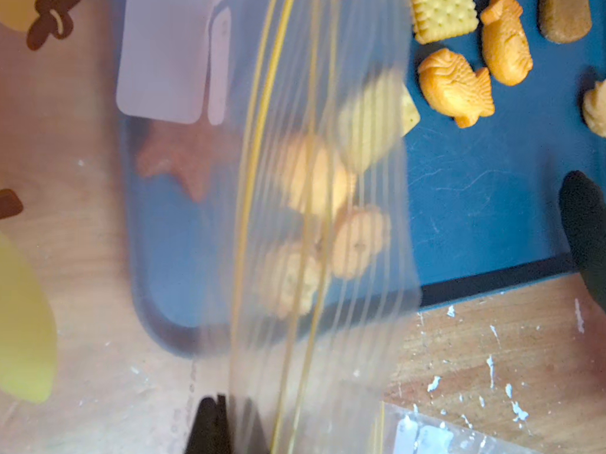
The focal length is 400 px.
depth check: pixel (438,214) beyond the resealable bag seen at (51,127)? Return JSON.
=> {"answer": true}
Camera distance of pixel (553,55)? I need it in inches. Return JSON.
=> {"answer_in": 12.7}
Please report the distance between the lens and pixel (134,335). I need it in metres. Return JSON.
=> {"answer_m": 0.178}
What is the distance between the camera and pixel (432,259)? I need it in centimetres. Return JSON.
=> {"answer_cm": 26.6}
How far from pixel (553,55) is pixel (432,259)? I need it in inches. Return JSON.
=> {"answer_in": 7.1}
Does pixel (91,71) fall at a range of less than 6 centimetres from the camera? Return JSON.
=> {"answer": false}
